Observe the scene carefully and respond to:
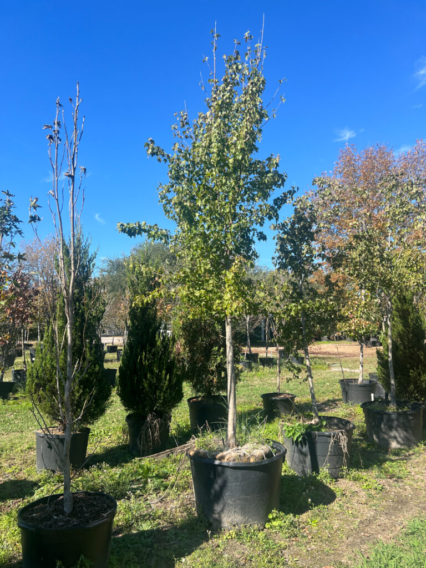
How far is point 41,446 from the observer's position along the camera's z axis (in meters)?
5.45

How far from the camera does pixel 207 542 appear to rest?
3.58 metres

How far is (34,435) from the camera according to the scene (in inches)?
286

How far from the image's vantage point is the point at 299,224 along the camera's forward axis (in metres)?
6.49

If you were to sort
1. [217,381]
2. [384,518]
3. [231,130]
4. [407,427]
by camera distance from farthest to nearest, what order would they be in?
1. [217,381]
2. [407,427]
3. [231,130]
4. [384,518]

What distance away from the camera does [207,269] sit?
15.4 ft

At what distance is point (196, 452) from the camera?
14.0 ft

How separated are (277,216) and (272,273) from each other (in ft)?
6.23

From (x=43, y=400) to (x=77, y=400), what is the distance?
670mm

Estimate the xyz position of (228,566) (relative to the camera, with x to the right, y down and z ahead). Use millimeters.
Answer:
(126, 2335, 3133)

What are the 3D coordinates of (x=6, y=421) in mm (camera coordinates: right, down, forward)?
(-4530, 3010, 8312)

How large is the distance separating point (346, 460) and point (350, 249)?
3.60 m

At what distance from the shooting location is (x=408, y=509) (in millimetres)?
4172

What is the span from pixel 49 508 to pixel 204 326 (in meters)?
4.74

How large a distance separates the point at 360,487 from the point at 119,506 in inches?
116

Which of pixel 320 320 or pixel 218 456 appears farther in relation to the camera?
pixel 320 320

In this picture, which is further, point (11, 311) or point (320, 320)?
point (11, 311)

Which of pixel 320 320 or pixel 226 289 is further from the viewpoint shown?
pixel 320 320

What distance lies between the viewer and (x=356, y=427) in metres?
7.28

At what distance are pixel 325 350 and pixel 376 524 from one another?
915 inches

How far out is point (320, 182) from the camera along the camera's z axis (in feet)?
22.8

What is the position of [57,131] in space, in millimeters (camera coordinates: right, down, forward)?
(-1324, -1301, 3227)

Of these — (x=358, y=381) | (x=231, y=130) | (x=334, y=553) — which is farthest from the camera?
(x=358, y=381)
